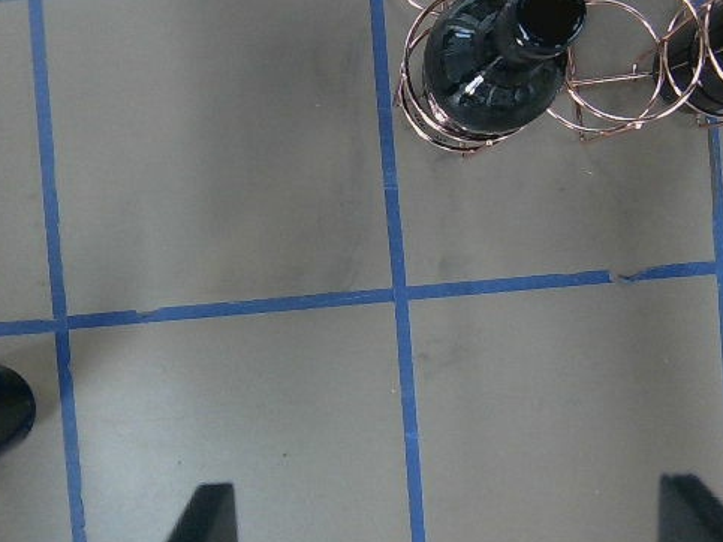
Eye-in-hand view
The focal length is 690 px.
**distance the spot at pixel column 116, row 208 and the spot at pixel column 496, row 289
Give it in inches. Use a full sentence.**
The vector from the spot at pixel column 116, row 208 to the spot at pixel column 496, row 289 has a length of 11.0 inches.

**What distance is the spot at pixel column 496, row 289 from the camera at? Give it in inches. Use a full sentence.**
Seen from the camera, the spot at pixel column 496, row 289 lies at a depth of 19.8 inches.

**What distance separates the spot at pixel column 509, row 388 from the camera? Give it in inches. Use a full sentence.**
Along the camera's viewing axis, the spot at pixel column 509, row 388 is 19.9 inches out.

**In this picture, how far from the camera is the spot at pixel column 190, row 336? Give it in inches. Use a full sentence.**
The camera's distance to the spot at pixel column 190, row 336 comes out to 20.0 inches.

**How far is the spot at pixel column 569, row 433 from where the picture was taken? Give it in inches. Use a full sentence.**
In this image, the depth of the spot at pixel column 569, row 433 is roughly 20.0 inches.

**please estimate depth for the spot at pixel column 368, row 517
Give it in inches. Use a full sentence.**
Relative to the camera, the spot at pixel column 368, row 517 sits at a depth of 20.3 inches.

